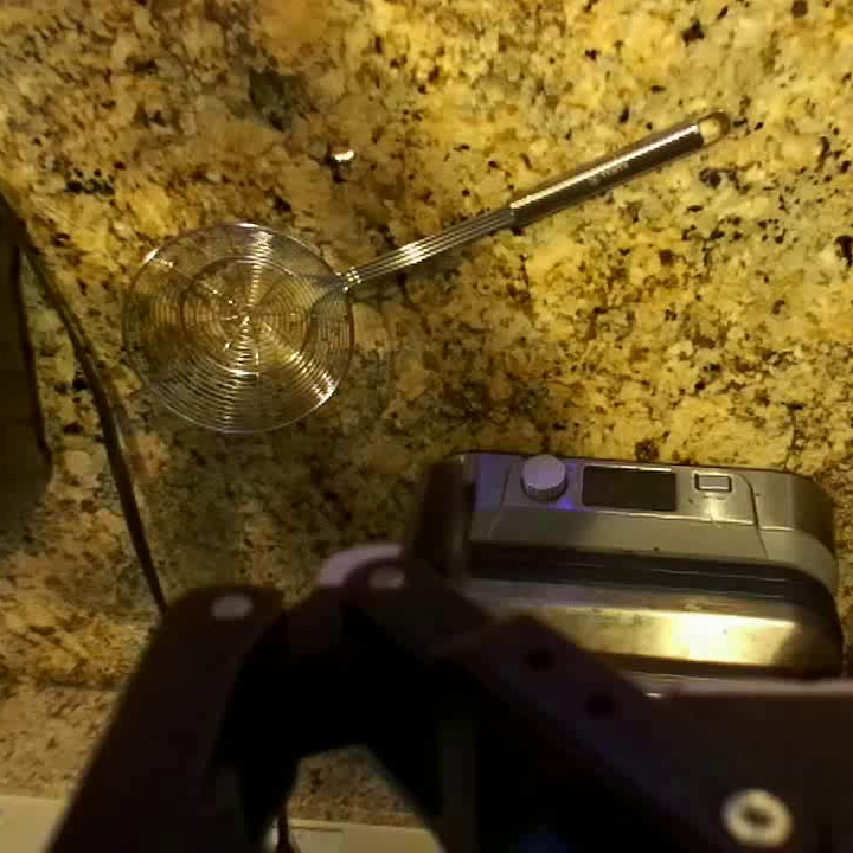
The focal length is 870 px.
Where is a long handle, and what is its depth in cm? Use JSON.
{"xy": [687, 138], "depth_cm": 49.8}
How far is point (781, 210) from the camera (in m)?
0.532
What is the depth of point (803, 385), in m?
0.597
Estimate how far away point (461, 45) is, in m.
0.493
